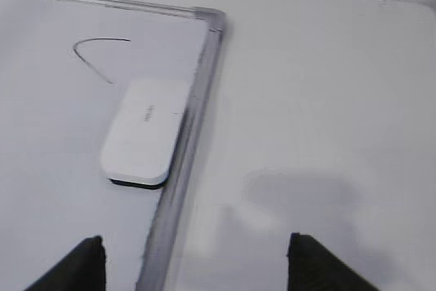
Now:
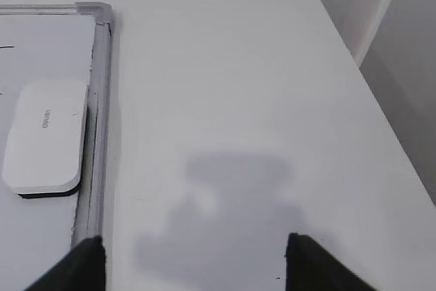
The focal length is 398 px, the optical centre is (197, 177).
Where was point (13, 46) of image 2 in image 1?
[130, 40]
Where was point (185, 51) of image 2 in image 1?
[289, 68]
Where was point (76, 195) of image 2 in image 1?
[160, 190]
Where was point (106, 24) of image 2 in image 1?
[219, 31]
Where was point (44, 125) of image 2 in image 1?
[146, 119]
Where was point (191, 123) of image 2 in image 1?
[283, 141]
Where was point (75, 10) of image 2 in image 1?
[192, 14]
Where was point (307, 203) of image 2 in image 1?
[393, 249]
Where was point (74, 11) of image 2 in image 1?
[191, 14]
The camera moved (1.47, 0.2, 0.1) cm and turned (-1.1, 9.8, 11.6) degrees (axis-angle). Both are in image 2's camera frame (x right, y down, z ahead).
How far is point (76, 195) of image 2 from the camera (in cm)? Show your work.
Same point in image 1: (160, 190)
Lens distortion: small
Corrected for the turn = (160, 190) rotated by (1.1, -9.8, -11.6) degrees = (93, 197)
Parallax in x = 93 − 76 = 17 px
Pixels from centre = 93 − 197 = -104 px
Depth = (focal length × move right − pixels from centre × move ahead) ÷ parallax = (398 × 1.47 − (-104) × 0.1) ÷ 17 = (585.06 − (-10.4)) ÷ 17 = 595.46 ÷ 17 = 35.0 cm
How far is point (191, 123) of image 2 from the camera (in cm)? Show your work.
Same point in image 1: (283, 141)
Lens distortion: small
Corrected for the turn = (283, 141) rotated by (1.1, -9.8, -11.6) degrees = (205, 125)
Parallax in x = 205 − 191 = 14 px
Pixels from centre = 205 − 197 = 8 px
Depth = (focal length × move right − pixels from centre × move ahead) ÷ parallax = (398 × 1.47 − 8 × 0.1) ÷ 14 = (585.06 − 0.8) ÷ 14 = 584.26 ÷ 14 = 41.7 cm
